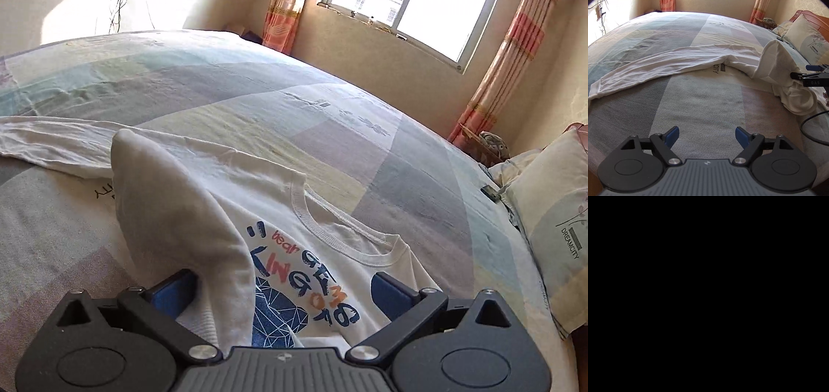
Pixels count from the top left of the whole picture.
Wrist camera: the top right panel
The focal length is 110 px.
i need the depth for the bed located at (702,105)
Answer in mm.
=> Roughly 220 mm from the viewpoint.
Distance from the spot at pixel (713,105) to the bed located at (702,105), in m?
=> 0.021 m or so.
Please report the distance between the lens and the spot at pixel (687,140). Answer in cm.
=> Around 17.5 cm.
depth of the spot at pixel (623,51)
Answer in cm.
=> About 32.0 cm from the camera.
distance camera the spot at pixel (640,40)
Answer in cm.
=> Close to 38.9 cm.
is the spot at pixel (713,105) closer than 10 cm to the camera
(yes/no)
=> No.
